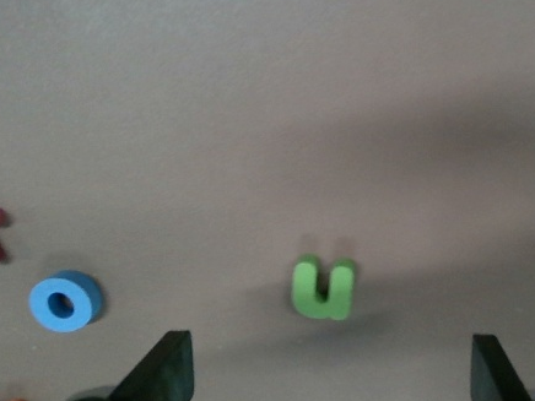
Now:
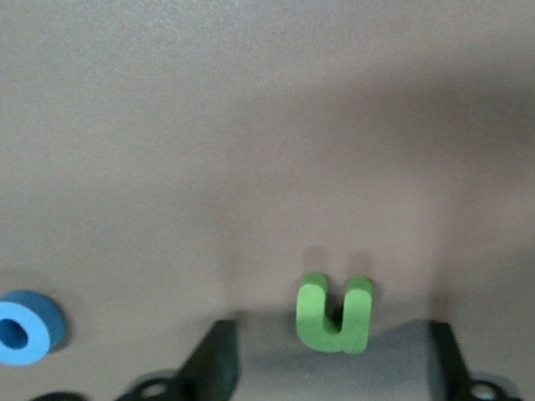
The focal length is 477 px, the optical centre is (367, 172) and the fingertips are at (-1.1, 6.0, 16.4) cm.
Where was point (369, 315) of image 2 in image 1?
[352, 288]
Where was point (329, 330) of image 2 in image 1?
[318, 300]
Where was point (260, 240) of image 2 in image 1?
[265, 229]
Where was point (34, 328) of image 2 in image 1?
[80, 300]
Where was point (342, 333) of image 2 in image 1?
[329, 303]
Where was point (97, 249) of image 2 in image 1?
[133, 236]
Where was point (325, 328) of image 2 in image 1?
[315, 298]
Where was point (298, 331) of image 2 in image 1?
[293, 301]
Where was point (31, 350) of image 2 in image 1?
[75, 319]
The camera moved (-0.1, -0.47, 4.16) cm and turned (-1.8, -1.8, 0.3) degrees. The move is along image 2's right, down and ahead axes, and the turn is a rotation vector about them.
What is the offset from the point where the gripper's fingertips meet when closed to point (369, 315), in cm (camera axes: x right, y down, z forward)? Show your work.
Match in image 1: (352, 288)
Lens distortion: small
Without the rotation = (352, 288) rotated by (1.8, 1.8, -0.3) degrees = (368, 272)
Shift in y = 272 − 315 = -43 px
Pixels from centre = 272 − 172 = 100 px
Depth = (focal length × move down − pixels from centre × move ahead) / shift = (477 × (-0.47) − 100 × 4.16) / (-43) = (-224.19 − 416) / (-43) = -640.19 / (-43) = 14.9 cm
Right of the camera = (x − centre x) × depth / focal length = (369 − 367) × 14.9 / 477 = 0.1 cm
Down from the camera = (y − centre y) × depth / focal length = (315 − 172) × 14.9 / 477 = 4.5 cm
Offset = (right, down, depth) − fingertips = (0.1, 4.5, 14.9) − (-1.1, 6.0, 16.4) = (1.2, -1.5, -1.5) cm
Between the fingers? maybe
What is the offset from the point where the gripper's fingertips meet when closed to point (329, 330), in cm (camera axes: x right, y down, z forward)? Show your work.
Match in image 1: (318, 300)
Lens distortion: small
Without the rotation = (318, 300) rotated by (1.8, 1.8, -0.3) degrees = (334, 284)
Shift in y = 284 − 330 = -46 px
Pixels from centre = 284 − 172 = 112 px
Depth = (focal length × move down − pixels from centre × move ahead) / shift = (477 × (-0.47) − 112 × 4.16) / (-46) = (-224.19 − 465.92) / (-46) = -690.11 / (-46) = 15.0 cm
Right of the camera = (x − centre x) × depth / focal length = (329 − 367) × 15.0 / 477 = -1.2 cm
Down from the camera = (y − centre y) × depth / focal length = (330 − 172) × 15.0 / 477 = 5.0 cm
Offset = (right, down, depth) − fingertips = (-1.2, 5.0, 15.0) − (-1.1, 6.0, 16.4) = (-0.1, -1.0, -1.4) cm
Between the fingers? maybe
